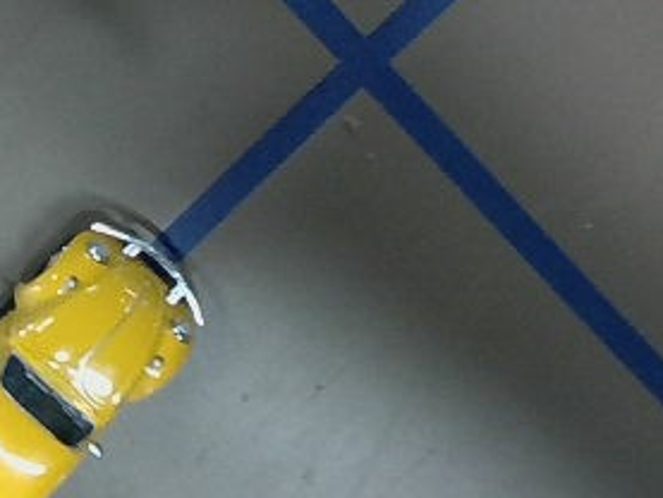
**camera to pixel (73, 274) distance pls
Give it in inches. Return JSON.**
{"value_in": 11.9}

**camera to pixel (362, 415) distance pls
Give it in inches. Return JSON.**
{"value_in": 13.9}

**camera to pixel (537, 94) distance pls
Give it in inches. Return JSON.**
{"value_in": 13.0}

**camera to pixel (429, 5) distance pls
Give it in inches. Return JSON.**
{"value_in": 12.4}

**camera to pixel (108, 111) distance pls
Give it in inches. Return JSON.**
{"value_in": 12.3}

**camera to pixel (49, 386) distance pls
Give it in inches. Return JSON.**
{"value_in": 11.7}

